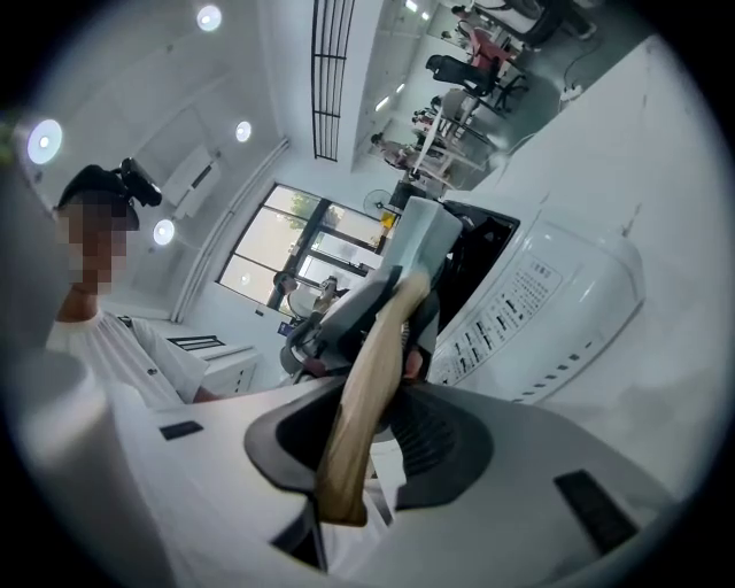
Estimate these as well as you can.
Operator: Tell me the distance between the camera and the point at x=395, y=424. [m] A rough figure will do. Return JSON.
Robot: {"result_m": 0.1}
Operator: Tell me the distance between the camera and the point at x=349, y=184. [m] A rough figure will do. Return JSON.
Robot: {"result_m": 4.8}
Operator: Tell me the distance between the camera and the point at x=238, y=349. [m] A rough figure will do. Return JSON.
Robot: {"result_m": 3.2}
